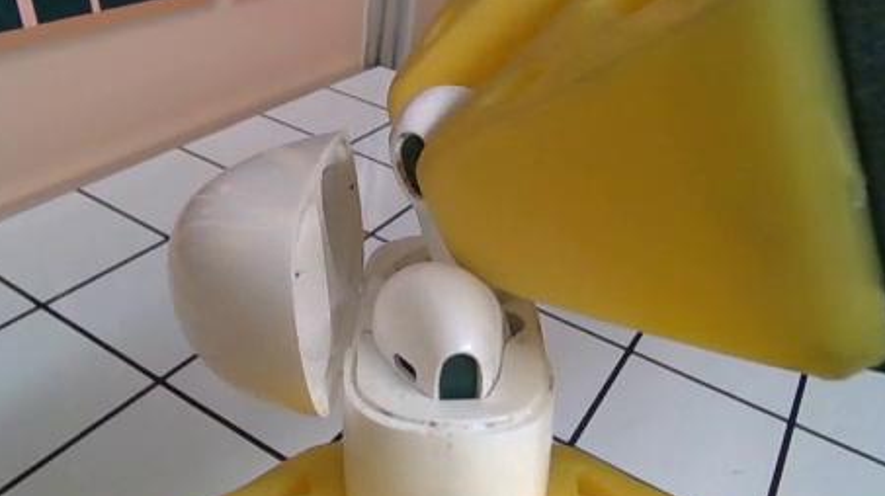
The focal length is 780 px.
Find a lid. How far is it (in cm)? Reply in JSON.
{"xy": [264, 254], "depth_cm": 6.7}
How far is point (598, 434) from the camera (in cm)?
42.3
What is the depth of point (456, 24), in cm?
9.5
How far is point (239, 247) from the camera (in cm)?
6.9
